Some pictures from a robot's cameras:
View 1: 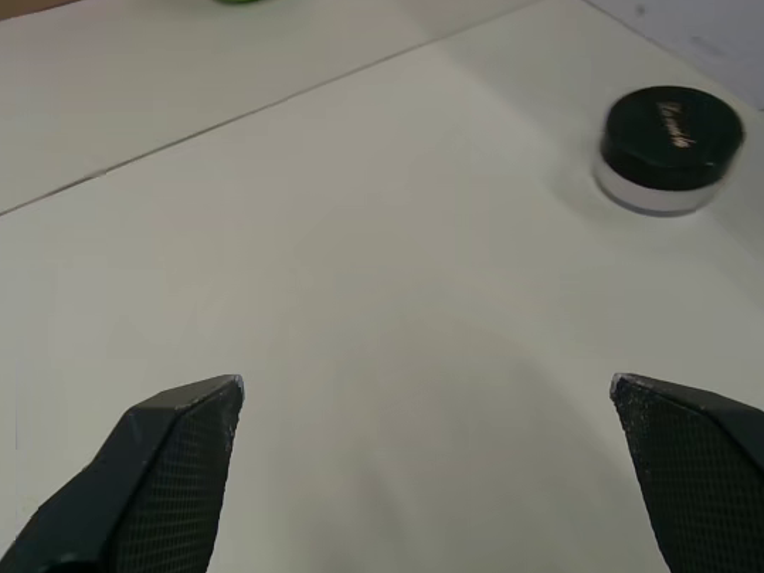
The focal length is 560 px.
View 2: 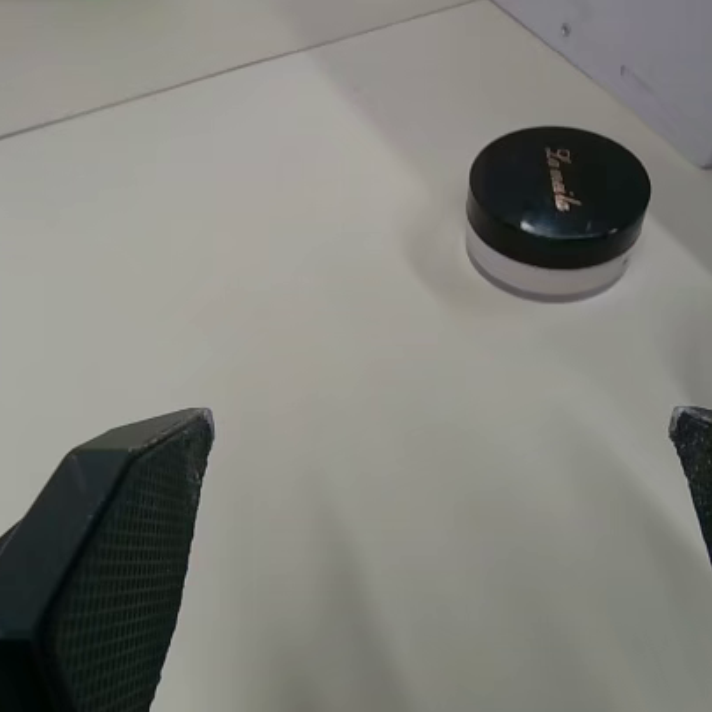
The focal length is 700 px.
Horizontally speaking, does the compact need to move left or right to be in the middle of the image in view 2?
Left
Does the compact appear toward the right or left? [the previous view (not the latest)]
Right
